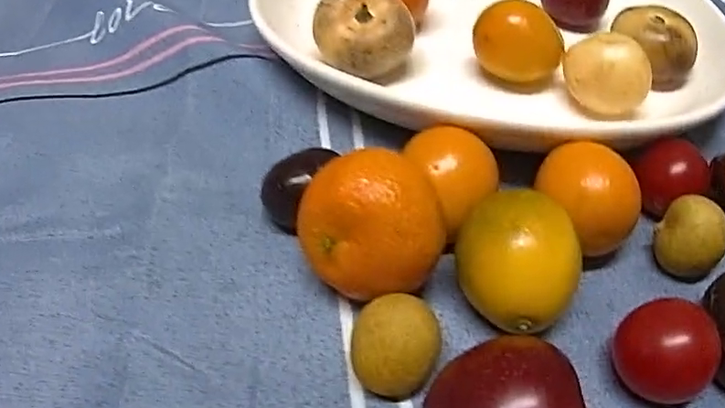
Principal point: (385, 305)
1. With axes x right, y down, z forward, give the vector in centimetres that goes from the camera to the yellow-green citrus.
3.5, -0.4, 14.8
